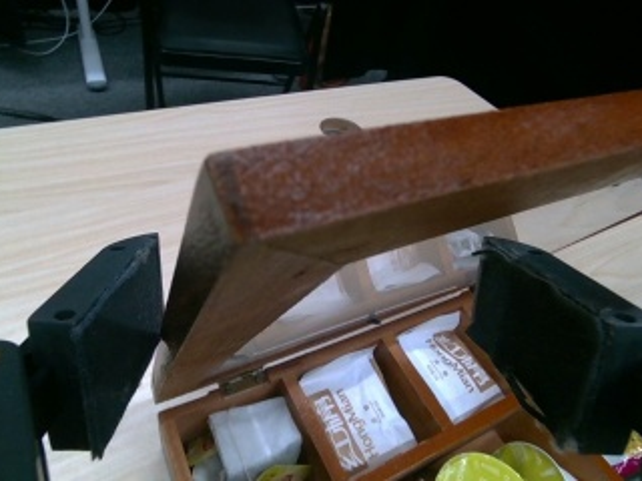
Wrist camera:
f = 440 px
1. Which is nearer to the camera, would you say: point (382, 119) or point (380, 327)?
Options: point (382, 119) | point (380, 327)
point (380, 327)
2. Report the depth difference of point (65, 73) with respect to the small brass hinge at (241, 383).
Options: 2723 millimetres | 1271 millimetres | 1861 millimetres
1271 millimetres
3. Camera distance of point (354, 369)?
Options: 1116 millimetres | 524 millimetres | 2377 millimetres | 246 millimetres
246 millimetres
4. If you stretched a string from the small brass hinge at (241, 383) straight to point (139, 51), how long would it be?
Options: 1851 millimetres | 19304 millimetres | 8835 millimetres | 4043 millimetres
1851 millimetres
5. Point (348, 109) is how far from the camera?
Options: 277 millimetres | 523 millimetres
523 millimetres
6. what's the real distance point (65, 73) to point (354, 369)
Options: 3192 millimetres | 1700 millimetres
1700 millimetres
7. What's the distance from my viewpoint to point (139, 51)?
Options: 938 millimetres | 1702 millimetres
1702 millimetres
